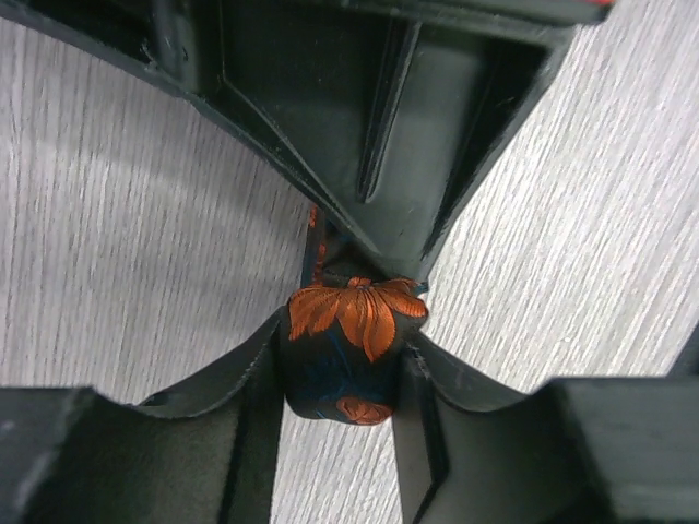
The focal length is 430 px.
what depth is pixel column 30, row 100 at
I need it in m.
0.136 m
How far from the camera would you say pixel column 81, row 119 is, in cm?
13.9 cm
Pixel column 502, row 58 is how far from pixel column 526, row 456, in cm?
6.4 cm
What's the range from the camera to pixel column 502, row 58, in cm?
7.5 cm
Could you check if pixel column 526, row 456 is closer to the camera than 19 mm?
no
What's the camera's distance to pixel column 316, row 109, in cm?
8.5 cm
